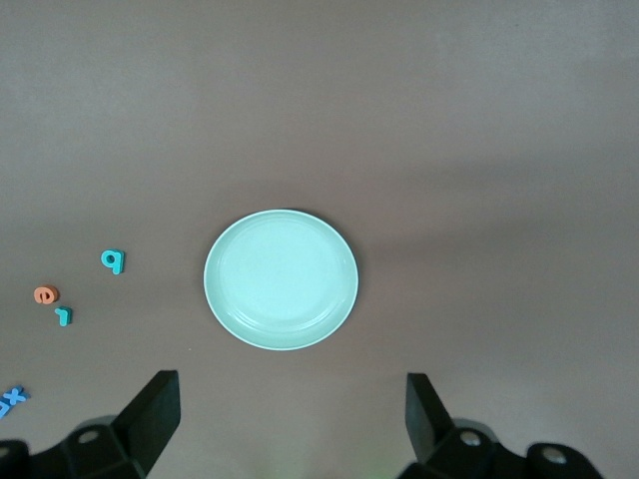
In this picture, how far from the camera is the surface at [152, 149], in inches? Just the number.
18.3
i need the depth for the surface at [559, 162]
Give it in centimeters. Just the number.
49.1
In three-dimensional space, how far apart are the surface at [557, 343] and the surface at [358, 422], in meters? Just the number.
0.325
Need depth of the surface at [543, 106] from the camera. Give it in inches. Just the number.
18.5
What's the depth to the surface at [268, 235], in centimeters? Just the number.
50.0
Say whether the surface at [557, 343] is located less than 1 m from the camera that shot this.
Yes
